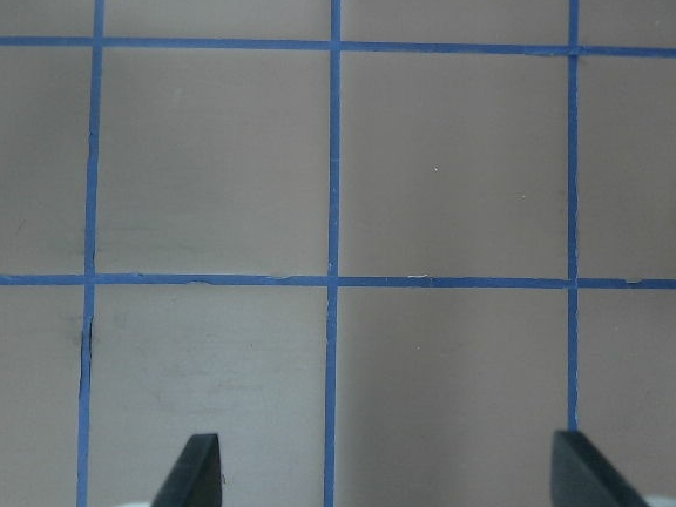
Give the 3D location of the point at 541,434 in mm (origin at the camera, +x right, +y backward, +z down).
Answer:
(201, -535, 179)

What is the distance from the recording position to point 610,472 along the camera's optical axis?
0.12 meters

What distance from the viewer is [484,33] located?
548 mm

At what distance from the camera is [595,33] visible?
0.55 meters

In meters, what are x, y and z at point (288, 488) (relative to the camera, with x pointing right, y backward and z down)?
(-0.049, -0.533, 0.230)

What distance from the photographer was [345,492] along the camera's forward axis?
532 mm

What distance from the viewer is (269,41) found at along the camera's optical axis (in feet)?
1.79

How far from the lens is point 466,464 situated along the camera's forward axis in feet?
1.75

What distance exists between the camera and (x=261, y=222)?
1.775ft

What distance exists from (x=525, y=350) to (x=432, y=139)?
230mm

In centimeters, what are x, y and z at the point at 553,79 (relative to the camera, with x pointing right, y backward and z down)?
(21.9, -54.7, -17.7)

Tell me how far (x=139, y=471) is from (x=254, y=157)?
1.073 ft

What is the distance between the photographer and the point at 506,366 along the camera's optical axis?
0.54m

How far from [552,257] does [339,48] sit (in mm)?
300

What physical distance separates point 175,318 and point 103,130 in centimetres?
20.1

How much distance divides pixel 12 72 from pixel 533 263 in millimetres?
557

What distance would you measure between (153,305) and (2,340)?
15.1cm

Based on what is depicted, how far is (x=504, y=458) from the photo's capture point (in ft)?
1.75
